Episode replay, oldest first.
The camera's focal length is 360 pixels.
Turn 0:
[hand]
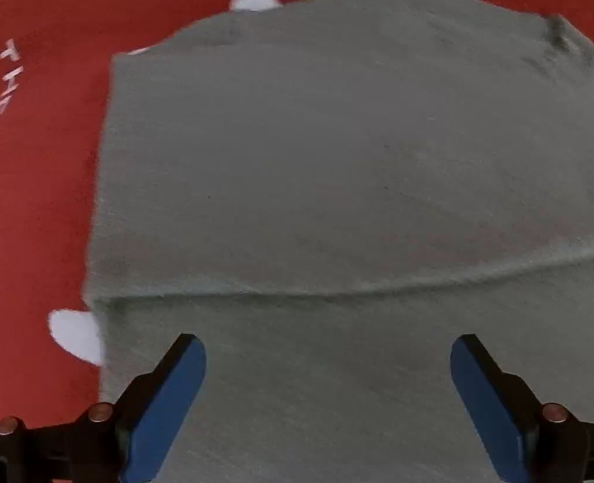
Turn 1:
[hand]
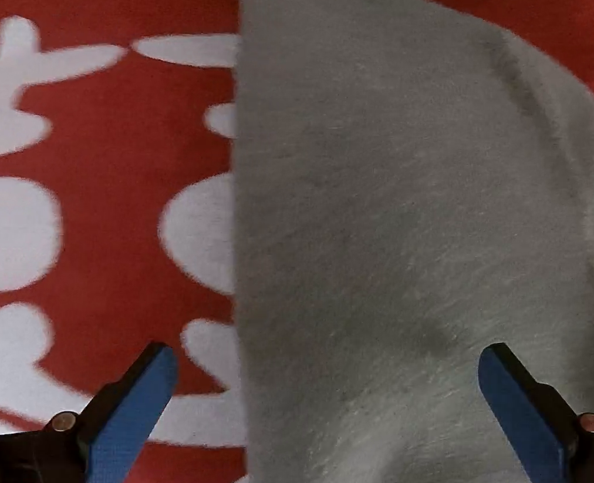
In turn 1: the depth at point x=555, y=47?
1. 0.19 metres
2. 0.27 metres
1
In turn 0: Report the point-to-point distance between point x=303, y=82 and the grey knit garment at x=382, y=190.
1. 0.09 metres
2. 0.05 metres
1
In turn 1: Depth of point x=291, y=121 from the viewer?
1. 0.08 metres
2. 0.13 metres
2
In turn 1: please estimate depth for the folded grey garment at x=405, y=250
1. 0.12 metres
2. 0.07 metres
1
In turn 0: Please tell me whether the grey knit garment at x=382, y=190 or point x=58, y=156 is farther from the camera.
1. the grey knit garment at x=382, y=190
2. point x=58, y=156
2
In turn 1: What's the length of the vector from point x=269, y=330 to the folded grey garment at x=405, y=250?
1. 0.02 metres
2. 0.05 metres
2
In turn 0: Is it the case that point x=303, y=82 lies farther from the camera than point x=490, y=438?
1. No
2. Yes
2
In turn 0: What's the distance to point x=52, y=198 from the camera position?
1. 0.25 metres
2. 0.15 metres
1
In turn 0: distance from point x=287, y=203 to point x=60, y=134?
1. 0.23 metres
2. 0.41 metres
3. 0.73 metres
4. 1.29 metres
1
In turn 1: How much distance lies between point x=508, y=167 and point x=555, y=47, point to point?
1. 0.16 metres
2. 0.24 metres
1
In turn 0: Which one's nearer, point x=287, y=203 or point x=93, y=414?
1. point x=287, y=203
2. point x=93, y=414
2
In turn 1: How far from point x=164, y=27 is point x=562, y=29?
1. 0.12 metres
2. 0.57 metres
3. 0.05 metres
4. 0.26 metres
4
